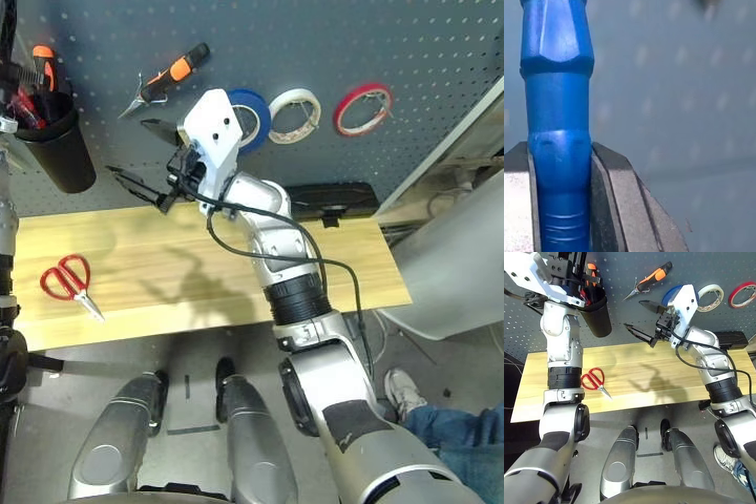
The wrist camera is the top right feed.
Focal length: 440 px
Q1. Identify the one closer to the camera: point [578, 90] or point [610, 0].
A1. Point [578, 90].

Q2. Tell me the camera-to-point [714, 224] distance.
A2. About 0.24 m.

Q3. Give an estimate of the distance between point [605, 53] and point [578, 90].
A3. About 0.05 m.

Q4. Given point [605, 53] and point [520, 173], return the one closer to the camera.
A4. Point [520, 173].

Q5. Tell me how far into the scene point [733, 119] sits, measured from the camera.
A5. About 0.26 m.

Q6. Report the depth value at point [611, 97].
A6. About 0.21 m.

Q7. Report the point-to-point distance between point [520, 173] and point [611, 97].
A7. About 0.07 m.

